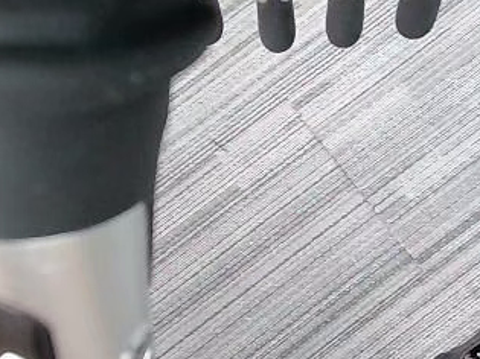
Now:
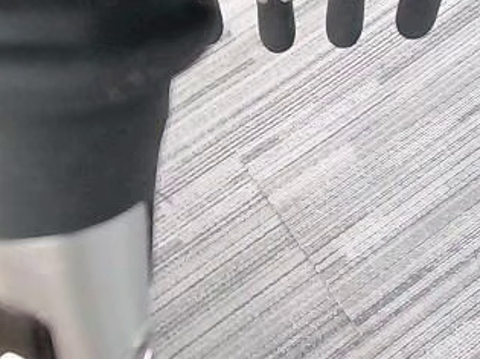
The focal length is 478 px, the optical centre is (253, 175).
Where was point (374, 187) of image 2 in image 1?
[431, 127]
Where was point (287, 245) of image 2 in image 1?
[344, 188]
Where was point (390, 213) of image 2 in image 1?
[450, 152]
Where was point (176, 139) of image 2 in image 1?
[226, 88]
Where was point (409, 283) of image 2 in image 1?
[471, 221]
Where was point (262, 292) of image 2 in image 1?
[323, 235]
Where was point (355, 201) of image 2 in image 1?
[414, 141]
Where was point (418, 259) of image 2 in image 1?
out of view
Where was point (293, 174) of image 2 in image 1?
[348, 117]
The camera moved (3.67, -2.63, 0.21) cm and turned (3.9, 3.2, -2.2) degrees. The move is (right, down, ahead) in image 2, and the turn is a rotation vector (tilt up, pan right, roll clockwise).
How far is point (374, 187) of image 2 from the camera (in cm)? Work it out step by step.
Same point in image 1: (431, 127)
Lens distortion: small
Corrected for the turn = (431, 127) rotated by (-3.9, -3.2, 2.2) degrees = (402, 166)
Disparity in x = 402 - 374 = 28 px
Pixels from centre = 402 - 253 = 149 px
Depth = (focal length * move right - pixels from centre * move ahead) / disparity = (478 * 3.67 - 149 * 0.21) / 28 = (1754.26 - 31.29) / 28 = 1722.97 / 28 = 61.5 cm
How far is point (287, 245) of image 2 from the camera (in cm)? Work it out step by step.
Same point in image 1: (344, 188)
Lens distortion: small
Corrected for the turn = (344, 188) rotated by (-3.9, -3.2, 2.2) degrees = (316, 223)
Disparity in x = 316 - 287 = 29 px
Pixels from centre = 316 - 253 = 63 px
Depth = (focal length * move right - pixels from centre * move ahead) / disparity = (478 * 3.67 - 63 * 0.21) / 29 = (1754.26 - 13.23) / 29 = 1741.03 / 29 = 60.0 cm
